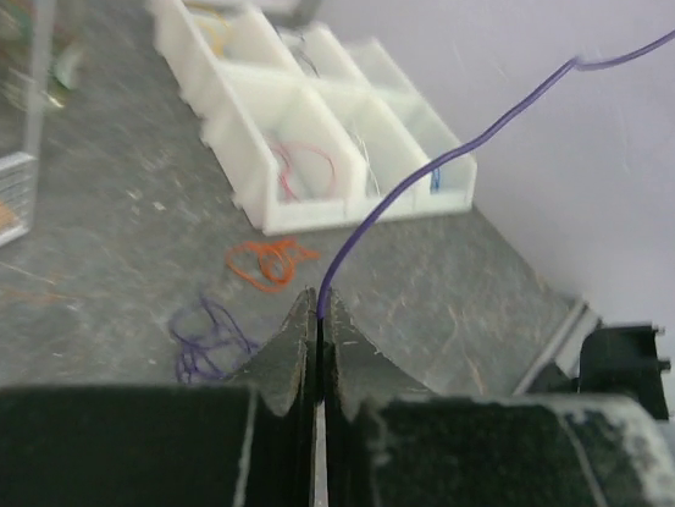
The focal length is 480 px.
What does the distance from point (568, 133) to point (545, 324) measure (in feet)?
0.927

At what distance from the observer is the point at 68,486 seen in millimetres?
30

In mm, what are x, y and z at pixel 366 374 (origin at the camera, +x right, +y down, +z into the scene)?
(5, 21, 84)

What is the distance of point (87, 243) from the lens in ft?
1.251

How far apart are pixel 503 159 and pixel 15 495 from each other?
816 mm

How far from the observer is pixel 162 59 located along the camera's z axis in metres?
0.582

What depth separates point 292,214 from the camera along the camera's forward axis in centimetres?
46.9

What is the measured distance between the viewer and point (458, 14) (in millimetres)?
757

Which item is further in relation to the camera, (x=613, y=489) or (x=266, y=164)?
(x=266, y=164)

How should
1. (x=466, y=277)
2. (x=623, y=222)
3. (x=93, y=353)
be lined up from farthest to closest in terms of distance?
(x=623, y=222), (x=466, y=277), (x=93, y=353)

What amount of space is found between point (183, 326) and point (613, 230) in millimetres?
627

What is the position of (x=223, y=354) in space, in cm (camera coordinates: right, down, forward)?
(-9.2, 8.2, 38.7)

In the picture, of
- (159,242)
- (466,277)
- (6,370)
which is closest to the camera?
(6,370)

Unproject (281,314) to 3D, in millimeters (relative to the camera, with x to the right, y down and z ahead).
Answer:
(-52, 56, 442)

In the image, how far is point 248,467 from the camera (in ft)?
0.113

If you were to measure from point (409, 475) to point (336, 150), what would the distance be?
20.24 inches

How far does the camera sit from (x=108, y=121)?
0.474 meters

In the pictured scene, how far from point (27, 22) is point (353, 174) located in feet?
1.044

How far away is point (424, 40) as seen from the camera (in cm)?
80.4

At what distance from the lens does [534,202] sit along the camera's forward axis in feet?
2.503

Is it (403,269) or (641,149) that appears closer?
(403,269)

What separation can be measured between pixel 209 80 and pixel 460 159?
368 mm

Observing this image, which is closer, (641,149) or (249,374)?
(249,374)
